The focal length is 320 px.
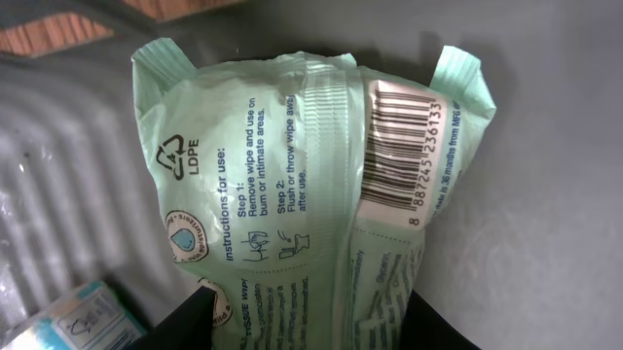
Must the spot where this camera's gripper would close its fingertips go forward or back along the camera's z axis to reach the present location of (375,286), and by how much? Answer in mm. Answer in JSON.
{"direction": "back", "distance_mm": 26}

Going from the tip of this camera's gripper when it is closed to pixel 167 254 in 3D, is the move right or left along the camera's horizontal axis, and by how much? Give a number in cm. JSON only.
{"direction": "left", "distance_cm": 4.8}

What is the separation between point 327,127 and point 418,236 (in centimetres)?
3.1

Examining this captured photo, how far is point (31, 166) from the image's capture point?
0.342 feet

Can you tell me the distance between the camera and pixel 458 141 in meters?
0.06

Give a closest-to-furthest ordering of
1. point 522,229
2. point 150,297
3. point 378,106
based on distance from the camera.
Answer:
point 378,106
point 522,229
point 150,297

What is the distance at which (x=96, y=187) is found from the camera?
0.337 feet

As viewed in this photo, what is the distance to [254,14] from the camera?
8.3cm

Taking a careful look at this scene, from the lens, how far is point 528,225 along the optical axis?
0.284ft

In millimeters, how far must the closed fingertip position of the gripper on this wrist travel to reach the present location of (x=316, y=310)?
23

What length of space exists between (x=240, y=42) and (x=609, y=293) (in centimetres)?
12.3

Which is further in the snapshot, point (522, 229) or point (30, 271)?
point (30, 271)

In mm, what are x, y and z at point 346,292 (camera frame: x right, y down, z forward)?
(7, 26, 71)

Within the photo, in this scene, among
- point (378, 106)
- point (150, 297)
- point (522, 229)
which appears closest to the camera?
point (378, 106)

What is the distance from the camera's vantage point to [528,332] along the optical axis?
0.306ft

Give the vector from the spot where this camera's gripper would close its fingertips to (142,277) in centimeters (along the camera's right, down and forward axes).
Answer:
(-5.8, 0.1, 1.3)

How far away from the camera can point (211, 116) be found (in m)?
0.06

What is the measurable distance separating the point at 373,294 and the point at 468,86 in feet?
0.16

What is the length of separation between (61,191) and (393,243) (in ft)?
0.36

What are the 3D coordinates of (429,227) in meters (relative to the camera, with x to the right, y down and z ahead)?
(0.034, 0.015, 0.091)

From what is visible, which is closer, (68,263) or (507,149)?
(507,149)

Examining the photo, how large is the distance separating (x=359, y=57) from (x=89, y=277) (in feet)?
0.39

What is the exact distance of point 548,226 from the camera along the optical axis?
86 millimetres

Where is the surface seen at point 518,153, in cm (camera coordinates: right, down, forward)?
(5.4, -0.6, 8.3)

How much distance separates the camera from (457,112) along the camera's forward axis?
62mm

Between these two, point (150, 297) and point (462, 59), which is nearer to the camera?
point (462, 59)

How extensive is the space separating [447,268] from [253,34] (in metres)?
0.09
